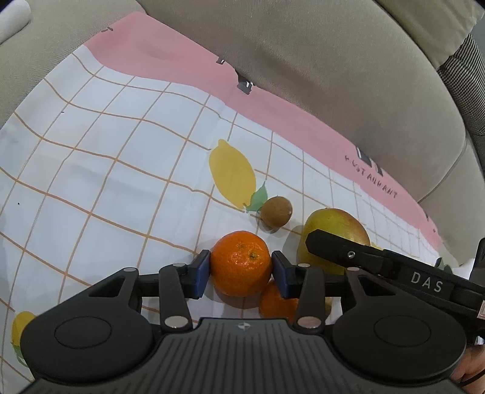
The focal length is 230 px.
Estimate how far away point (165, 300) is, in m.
0.072
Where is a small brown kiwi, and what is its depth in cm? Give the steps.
Pixel: (275, 214)
Opposite edges: (264, 223), (288, 200)
Apparent size = √((288 − 264)² + (223 − 200)²) = 33 px
Actual size ≈ 2.9 cm
Distance = focal length × actual size / apparent size = 230 × 2.9 / 33 = 20.2 cm
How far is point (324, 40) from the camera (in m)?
0.277
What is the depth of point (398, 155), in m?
0.398
